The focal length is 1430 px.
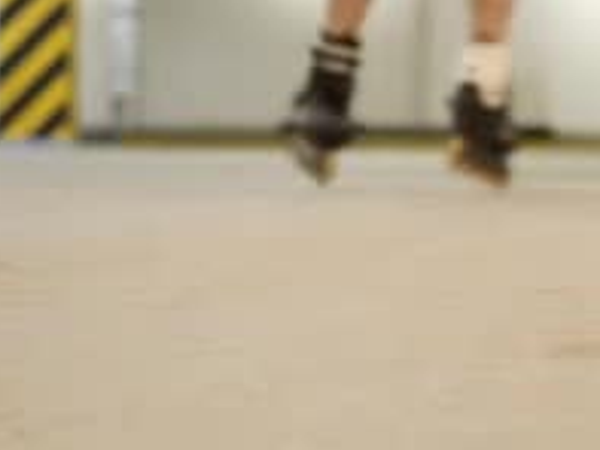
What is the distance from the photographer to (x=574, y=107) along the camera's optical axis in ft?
56.5

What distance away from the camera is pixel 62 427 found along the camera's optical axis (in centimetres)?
74

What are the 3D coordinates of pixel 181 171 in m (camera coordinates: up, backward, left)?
(0.17, -4.62, 0.38)

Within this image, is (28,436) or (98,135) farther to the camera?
(98,135)

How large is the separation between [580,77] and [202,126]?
4.71 m

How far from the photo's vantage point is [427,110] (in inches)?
682

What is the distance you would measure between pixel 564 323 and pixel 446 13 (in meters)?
16.3

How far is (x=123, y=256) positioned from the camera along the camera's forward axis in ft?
5.39

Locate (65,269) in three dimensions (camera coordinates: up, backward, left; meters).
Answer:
(-0.04, -1.51, 0.24)

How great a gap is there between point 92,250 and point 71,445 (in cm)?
103

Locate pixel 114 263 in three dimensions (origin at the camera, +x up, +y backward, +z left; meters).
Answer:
(-0.04, -1.57, 0.20)

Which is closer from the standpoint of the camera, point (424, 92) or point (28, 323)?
point (28, 323)

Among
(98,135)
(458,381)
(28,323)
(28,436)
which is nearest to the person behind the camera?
(28,436)

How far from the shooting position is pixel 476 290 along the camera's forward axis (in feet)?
4.35

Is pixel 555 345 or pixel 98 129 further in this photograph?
pixel 98 129

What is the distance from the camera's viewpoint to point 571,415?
0.76 meters

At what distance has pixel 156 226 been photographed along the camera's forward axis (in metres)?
2.13

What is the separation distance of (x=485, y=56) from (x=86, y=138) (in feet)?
43.9

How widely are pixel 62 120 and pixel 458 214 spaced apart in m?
11.3

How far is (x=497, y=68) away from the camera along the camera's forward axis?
339 cm

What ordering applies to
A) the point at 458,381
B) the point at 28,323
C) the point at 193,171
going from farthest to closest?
the point at 193,171 > the point at 28,323 > the point at 458,381

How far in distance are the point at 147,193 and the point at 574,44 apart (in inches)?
574

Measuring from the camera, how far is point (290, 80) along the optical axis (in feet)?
58.8
